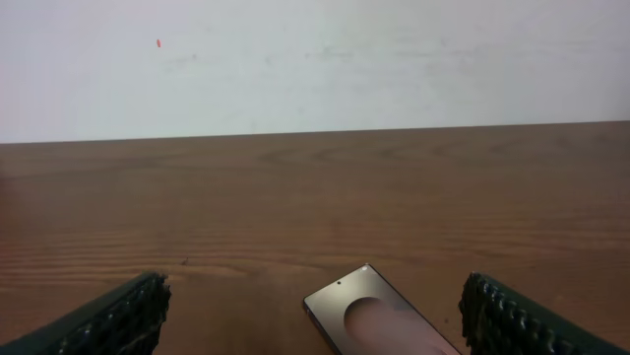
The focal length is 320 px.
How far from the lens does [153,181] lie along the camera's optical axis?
0.461 m

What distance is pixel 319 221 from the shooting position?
384 mm

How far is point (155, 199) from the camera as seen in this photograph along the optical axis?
42.2cm

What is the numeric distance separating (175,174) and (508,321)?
0.482 m

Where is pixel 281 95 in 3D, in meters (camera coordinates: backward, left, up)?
(-0.572, 0.065, 0.148)

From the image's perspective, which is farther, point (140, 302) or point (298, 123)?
point (298, 123)

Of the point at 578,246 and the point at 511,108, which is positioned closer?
the point at 578,246

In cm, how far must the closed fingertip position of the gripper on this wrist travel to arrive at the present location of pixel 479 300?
4.7

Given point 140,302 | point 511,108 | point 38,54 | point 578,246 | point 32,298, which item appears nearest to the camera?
point 140,302

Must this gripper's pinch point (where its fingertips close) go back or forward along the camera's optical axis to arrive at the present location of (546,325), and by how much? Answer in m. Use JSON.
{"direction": "back", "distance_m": 0.029}

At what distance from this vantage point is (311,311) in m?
0.268

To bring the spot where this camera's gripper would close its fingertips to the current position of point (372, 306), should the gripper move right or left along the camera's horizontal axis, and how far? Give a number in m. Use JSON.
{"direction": "right", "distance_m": 0.048}

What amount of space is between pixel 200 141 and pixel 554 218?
0.549 meters

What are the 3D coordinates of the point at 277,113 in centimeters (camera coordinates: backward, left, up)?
(-58.9, 7.4, 11.8)

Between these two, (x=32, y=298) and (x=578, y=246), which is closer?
(x=32, y=298)

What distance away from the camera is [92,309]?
2.73 inches

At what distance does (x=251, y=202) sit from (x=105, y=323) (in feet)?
1.142

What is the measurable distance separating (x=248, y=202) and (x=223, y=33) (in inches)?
11.36

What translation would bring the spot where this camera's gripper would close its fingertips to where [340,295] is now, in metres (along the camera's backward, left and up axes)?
(-0.185, -0.021, -0.069)

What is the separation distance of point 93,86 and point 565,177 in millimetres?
764

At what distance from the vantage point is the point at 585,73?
2.008ft

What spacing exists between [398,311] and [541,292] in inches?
5.64

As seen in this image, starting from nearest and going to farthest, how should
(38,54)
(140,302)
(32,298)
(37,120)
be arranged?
1. (140,302)
2. (32,298)
3. (38,54)
4. (37,120)

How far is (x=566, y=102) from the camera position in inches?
25.14

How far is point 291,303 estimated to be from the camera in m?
0.285

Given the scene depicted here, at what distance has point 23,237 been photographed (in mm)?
360

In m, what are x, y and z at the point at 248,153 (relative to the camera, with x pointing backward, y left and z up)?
(-0.538, 0.116, 0.041)
